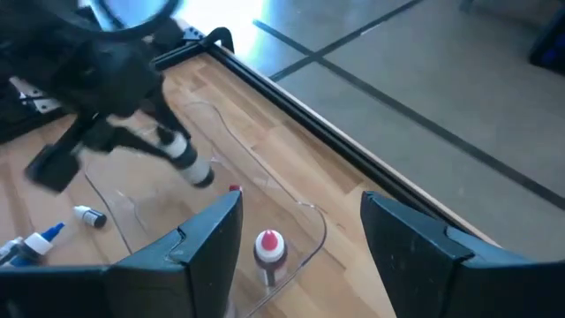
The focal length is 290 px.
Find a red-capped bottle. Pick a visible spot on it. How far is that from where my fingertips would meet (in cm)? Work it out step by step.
Where the fingertips would meet: pixel (309, 207), depth ≈ 10.9 cm
Red-capped bottle: pixel (269, 247), depth ≈ 26.2 cm
Ahead = object depth - fingertip depth = 26.2 - 10.9 = 15.3 cm
Right of the fingertips ≈ -2.2 cm
Down from the fingertips ≈ 6.2 cm
Distance = sqrt(ahead^2 + right^2 + down^2) = sqrt(15.3^2 + (-2.2)^2 + 6.2^2) = 16.7 cm
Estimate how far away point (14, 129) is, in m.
0.480
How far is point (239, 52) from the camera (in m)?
2.240
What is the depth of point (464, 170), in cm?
157.3
